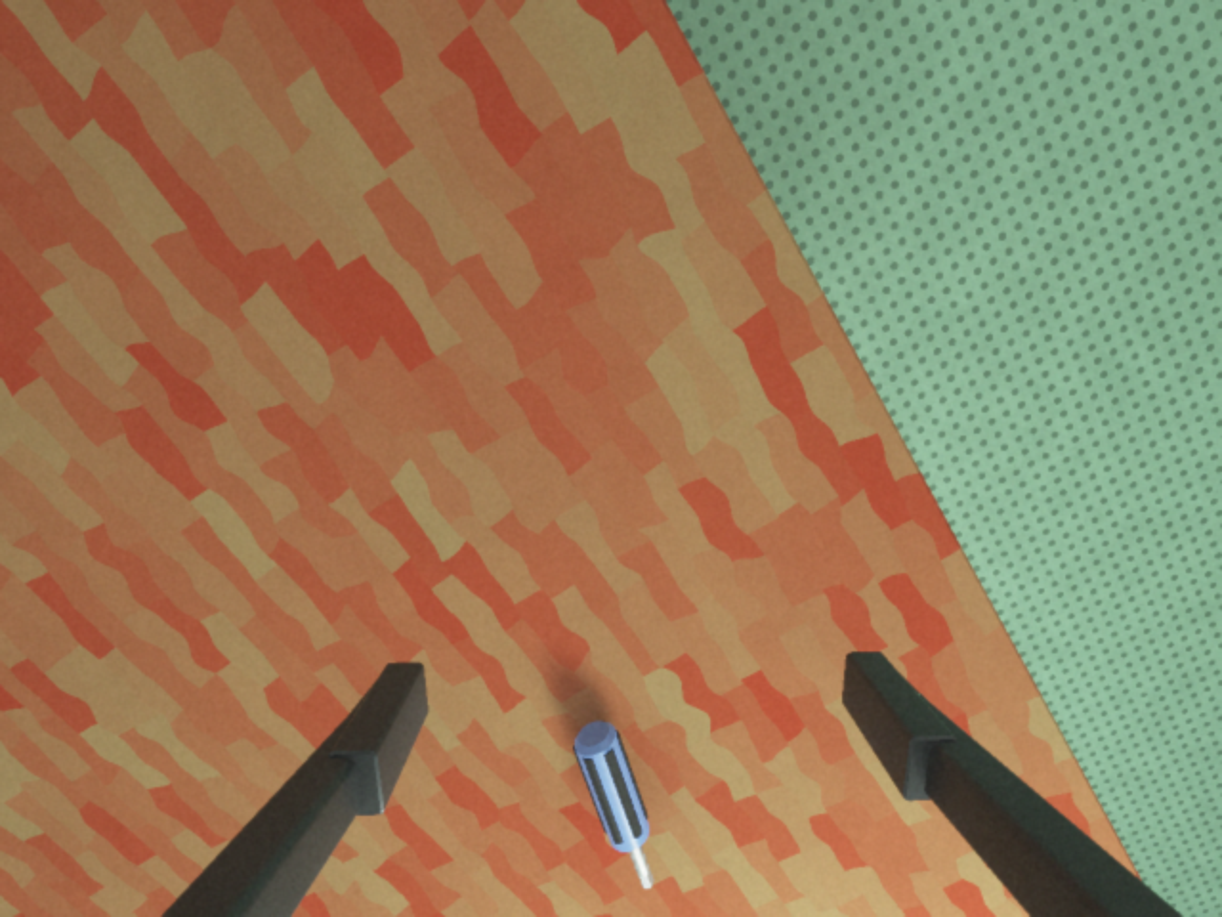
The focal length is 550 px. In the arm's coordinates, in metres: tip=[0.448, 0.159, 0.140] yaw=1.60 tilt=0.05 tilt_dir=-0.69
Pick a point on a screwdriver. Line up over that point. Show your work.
Screwdriver: at (613, 791)
Going straight down, the gripper lands at: (627, 497)
Offset right in the image ≈ -0.008 m
Offset up in the image ≈ -0.157 m
Image right, in the arm's axes = (cos(yaw), sin(yaw)) = (cos(1.60), sin(1.60)) = (-0.029, 1.000)
Image up, in the arm's axes = (-sin(yaw), cos(yaw)) = (-1.000, -0.029)
Move = offset right * image right + offset up * image up = -0.008 * (-0.029, 1.000) + (-0.157) * (-1.000, -0.029) = (0.157, -0.003) m
Target = tip + move = (0.448, 0.159) + (0.157, -0.003) = (0.605, 0.156) m
Length of the move = sqrt(0.157^2 + (-0.003)^2) = 0.157 m
Lined up before the move (within 0.02 m)? 0.157 >= 0.02, so no
